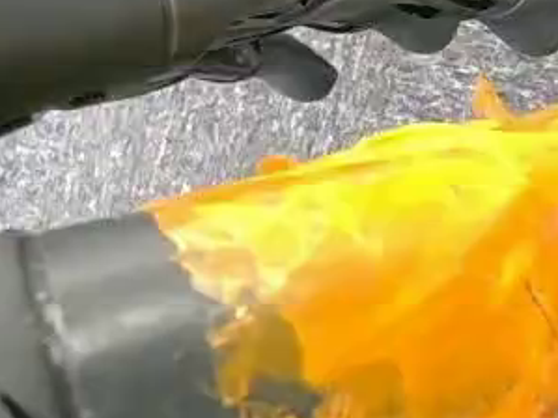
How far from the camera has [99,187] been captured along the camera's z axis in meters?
0.956

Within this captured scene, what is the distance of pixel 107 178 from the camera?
95.0 cm

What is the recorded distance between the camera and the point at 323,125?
2.422ft

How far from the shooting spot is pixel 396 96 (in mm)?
687

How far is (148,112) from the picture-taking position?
0.912 m
